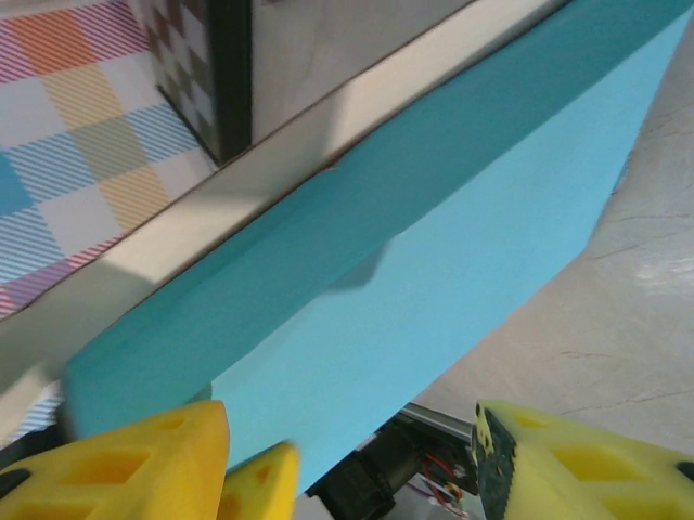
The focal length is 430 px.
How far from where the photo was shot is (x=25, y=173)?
24.41 inches

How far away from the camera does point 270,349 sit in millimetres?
103

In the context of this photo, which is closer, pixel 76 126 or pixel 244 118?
pixel 244 118

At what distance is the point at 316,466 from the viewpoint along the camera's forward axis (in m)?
0.173

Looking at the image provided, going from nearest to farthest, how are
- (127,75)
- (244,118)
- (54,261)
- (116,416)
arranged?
(116,416), (244,118), (54,261), (127,75)

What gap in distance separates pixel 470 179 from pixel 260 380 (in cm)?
7.5

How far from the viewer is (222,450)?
91mm

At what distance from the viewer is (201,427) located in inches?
3.11

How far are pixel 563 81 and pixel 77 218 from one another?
0.705 meters

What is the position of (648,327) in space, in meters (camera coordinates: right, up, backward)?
(0.159, -0.034, -0.219)

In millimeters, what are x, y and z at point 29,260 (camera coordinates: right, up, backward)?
(-455, 1, -615)

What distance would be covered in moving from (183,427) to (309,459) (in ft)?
0.333

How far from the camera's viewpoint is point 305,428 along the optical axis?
14.5 cm

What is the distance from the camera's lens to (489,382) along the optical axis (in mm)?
353

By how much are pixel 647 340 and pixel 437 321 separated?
146mm

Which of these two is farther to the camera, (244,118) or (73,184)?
(73,184)

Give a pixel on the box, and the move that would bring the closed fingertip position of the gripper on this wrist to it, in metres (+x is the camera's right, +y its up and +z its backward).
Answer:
(466, 217), offset (0.034, 0.048, -0.027)

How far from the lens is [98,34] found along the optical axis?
26.67 inches
